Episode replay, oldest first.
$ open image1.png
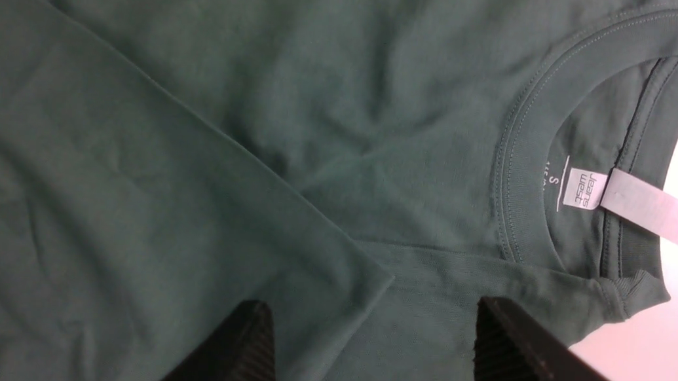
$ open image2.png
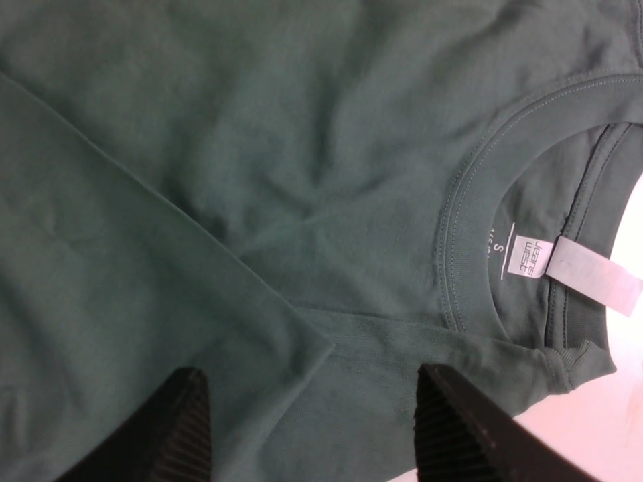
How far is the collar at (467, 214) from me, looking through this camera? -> Looks like 31.3 cm.
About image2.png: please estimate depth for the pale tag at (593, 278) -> About 31.6 cm.
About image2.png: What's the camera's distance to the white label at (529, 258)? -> I'd say 32.0 cm.
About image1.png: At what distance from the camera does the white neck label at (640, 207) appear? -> About 30.6 cm.
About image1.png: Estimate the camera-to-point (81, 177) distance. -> 27.8 cm or so.
